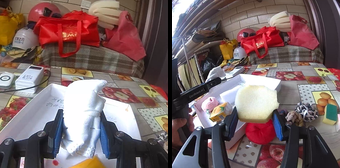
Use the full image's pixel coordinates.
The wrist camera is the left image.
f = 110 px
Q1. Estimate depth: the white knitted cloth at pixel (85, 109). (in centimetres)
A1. It's 9.5 cm away.

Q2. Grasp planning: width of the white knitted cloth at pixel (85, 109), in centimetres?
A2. roughly 3.3 cm

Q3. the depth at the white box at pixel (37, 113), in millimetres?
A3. Maybe 258 mm.

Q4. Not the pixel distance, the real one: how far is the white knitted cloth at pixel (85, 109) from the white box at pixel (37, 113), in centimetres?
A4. Roughly 20.2 cm in a straight line.

